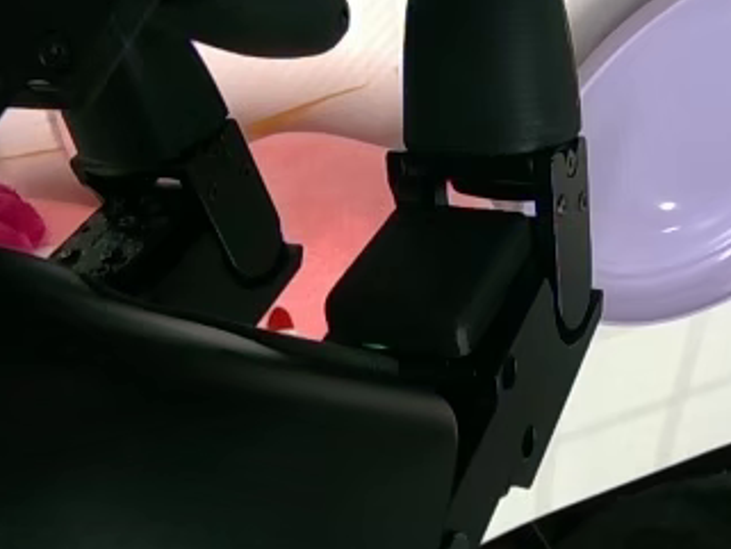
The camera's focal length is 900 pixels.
The distance between the lens and the spot at (718, 244) is 17.3 inches.
The distance between the lens and the spot at (588, 315) is 5.7 inches.
The distance between the lens and the spot at (606, 135) is 14.3 inches.
